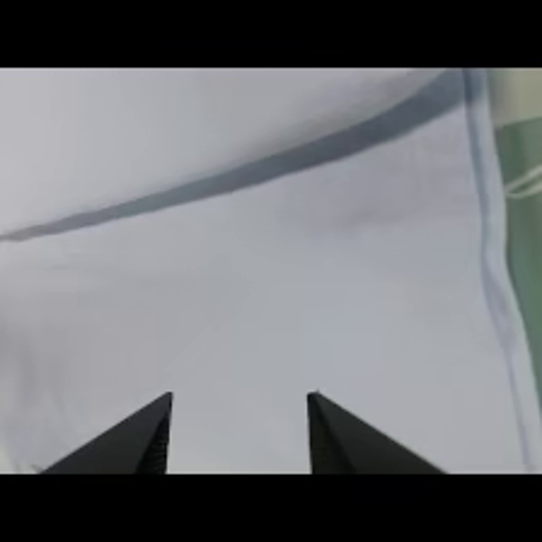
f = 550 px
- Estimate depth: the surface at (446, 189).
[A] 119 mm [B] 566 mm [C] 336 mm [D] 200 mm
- [D]
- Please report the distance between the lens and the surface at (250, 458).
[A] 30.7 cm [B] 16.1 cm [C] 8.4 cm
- [A]
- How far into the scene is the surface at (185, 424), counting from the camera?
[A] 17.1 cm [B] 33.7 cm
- [B]
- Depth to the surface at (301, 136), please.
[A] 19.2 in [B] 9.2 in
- [B]
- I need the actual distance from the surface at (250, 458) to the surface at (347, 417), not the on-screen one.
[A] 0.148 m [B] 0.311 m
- [A]
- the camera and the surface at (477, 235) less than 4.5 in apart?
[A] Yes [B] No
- [B]
